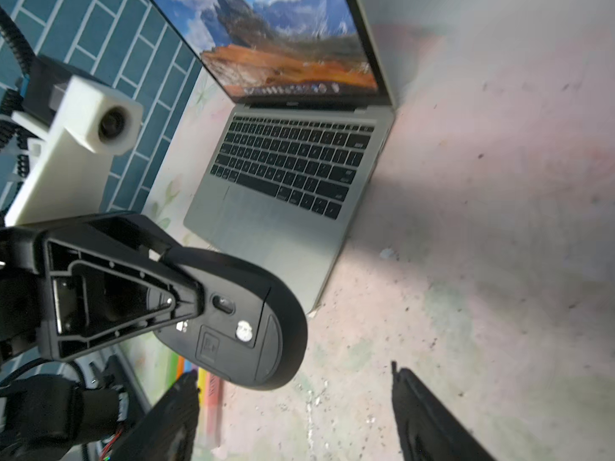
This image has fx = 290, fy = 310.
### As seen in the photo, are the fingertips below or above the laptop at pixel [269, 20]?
below

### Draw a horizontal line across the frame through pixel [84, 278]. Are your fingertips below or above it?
below

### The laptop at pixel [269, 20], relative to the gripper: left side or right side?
left

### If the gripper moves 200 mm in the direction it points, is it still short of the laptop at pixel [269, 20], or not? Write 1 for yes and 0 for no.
1

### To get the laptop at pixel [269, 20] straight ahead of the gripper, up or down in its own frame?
up

